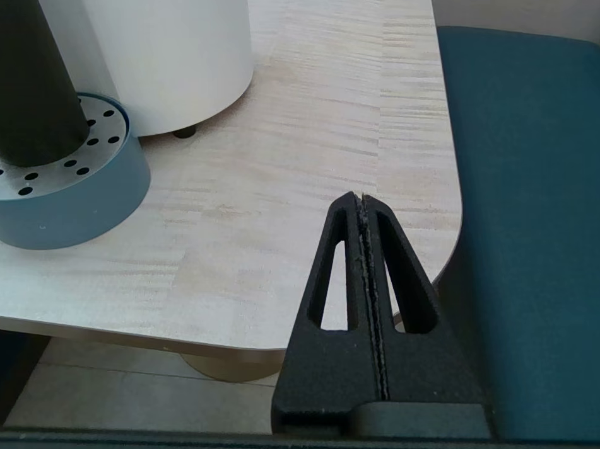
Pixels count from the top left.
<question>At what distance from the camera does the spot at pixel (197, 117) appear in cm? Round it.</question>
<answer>35</answer>
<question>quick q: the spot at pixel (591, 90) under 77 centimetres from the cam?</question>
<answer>No</answer>
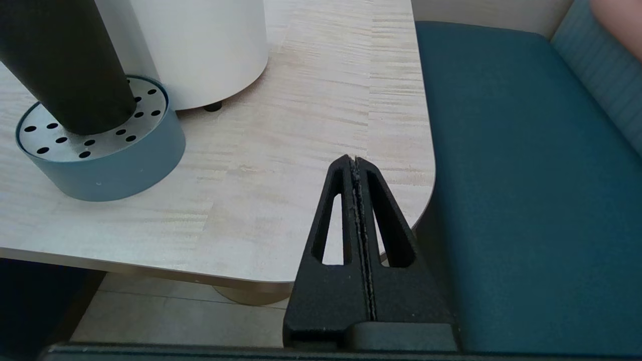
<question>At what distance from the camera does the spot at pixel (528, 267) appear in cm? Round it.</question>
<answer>58</answer>
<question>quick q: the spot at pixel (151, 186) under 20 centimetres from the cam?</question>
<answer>No</answer>
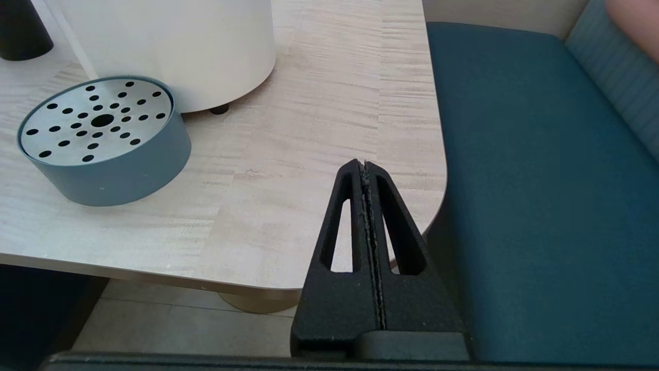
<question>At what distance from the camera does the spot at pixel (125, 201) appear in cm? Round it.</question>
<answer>28</answer>
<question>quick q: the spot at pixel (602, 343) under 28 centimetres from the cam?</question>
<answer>No</answer>
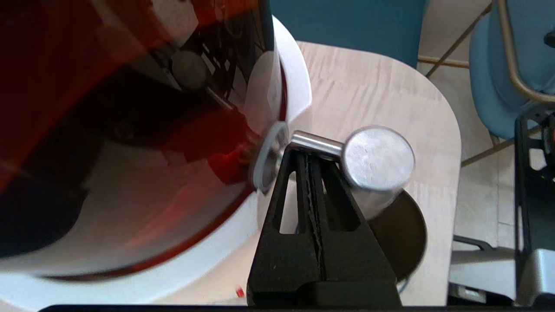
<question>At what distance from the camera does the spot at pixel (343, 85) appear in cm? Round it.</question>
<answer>46</answer>
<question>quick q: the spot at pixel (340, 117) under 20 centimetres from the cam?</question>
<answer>No</answer>
